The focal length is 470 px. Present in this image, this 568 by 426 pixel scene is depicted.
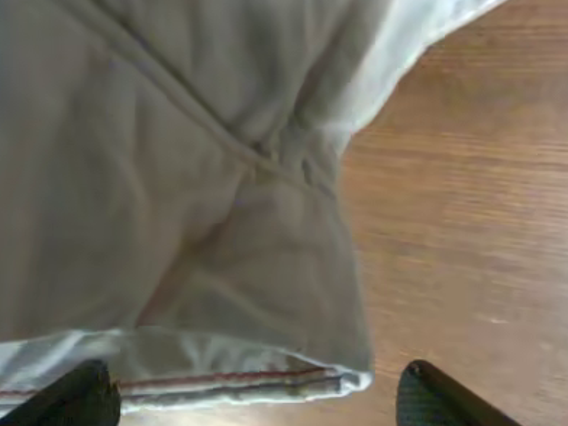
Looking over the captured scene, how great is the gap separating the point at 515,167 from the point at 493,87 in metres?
0.029

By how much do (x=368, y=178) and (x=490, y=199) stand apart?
4.4 cm

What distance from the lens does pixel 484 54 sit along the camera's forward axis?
0.515 ft

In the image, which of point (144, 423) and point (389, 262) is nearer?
point (389, 262)

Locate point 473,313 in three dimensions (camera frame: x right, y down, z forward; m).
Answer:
(0.076, 0.040, 0.193)

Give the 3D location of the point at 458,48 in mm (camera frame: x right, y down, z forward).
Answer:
(58, -55, 159)

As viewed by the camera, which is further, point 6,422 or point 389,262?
point 389,262

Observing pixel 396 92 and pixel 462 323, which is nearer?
pixel 396 92

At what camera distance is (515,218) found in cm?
17.3

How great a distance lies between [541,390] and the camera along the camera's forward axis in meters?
0.195

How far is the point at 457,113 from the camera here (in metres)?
0.167

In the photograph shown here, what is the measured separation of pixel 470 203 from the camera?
0.177 meters

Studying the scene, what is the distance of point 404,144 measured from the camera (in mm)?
177

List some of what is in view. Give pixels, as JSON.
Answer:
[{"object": "stitched hem", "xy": [218, 381]}]

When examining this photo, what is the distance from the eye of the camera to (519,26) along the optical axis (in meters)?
0.151

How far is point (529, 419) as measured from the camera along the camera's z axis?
0.202 meters

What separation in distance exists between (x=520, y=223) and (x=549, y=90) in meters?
0.047
